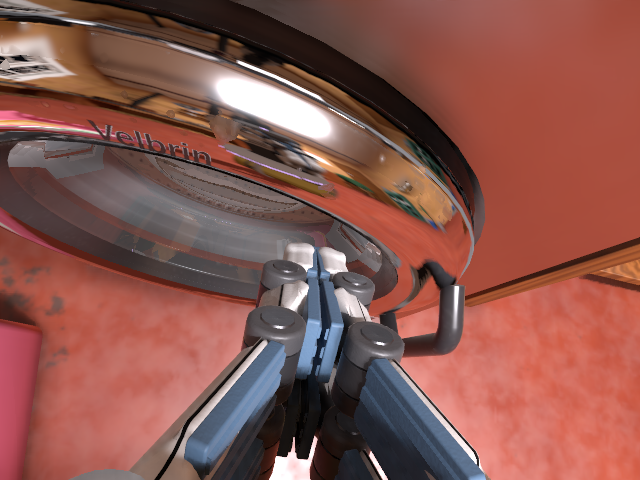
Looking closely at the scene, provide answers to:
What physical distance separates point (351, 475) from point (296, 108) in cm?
12.7

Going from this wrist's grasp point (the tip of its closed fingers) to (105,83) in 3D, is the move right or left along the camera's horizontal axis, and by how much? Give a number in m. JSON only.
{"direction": "left", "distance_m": 0.075}

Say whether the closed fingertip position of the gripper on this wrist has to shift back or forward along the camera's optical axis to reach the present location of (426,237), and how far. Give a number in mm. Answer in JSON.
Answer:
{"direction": "forward", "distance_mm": 63}

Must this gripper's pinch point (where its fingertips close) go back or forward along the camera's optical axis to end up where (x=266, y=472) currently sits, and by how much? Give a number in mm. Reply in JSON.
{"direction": "back", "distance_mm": 46}

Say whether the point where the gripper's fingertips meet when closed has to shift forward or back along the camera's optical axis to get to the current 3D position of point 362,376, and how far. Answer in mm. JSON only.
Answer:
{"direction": "back", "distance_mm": 56}

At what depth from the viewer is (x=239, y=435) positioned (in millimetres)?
67

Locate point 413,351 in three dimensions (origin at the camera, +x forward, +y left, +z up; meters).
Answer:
(0.335, -0.084, -0.101)

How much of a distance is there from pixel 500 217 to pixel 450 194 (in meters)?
0.081

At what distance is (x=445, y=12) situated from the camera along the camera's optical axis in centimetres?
13.2

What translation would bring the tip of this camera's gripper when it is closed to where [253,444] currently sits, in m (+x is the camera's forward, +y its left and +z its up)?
(-0.056, 0.010, -0.020)

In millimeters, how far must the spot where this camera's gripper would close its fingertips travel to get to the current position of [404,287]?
182

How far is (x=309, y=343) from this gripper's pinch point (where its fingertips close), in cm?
4.8

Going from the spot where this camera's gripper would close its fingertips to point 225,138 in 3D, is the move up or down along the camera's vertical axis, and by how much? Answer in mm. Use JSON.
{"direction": "up", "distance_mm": 71}

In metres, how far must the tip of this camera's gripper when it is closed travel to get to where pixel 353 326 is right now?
0.052

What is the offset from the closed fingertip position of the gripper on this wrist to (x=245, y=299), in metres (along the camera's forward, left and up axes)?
(0.358, 0.095, -0.051)

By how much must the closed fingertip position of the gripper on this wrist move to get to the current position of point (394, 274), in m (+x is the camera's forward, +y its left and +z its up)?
(0.157, -0.067, 0.002)

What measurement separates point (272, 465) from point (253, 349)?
0.045 m

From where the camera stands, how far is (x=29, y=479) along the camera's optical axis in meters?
0.611

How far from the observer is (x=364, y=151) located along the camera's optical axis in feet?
0.541

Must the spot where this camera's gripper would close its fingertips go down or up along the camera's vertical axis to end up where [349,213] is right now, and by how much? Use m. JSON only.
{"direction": "up", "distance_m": 0.043}
